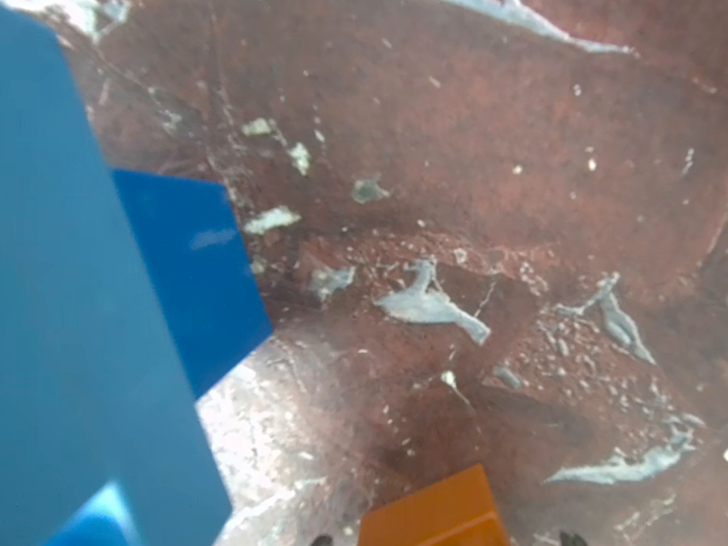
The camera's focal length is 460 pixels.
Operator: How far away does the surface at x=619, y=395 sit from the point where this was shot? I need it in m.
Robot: Somewhere near 0.102 meters.
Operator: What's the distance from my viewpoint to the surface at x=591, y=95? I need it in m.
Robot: Depth: 0.096 meters.
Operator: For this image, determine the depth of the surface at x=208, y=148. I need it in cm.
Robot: 10.5 centimeters or so.
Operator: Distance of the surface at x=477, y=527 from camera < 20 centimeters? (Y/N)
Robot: Y
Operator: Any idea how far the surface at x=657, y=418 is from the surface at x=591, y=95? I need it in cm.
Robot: Best guess: 7.3 centimeters.
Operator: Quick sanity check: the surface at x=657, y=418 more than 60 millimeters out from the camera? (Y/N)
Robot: Y
